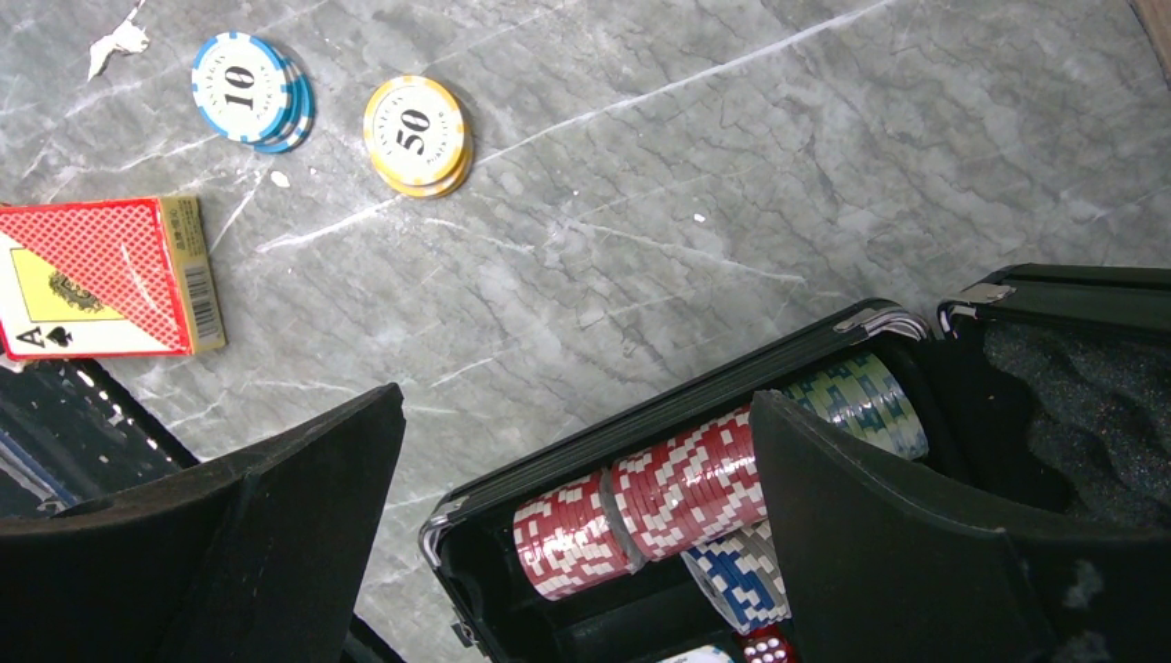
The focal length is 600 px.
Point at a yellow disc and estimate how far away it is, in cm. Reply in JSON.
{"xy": [412, 120], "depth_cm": 22.5}
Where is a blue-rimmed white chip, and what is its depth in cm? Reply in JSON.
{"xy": [242, 90], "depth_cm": 23.0}
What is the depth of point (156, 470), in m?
0.290
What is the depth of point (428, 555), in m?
0.239
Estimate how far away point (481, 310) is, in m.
0.250
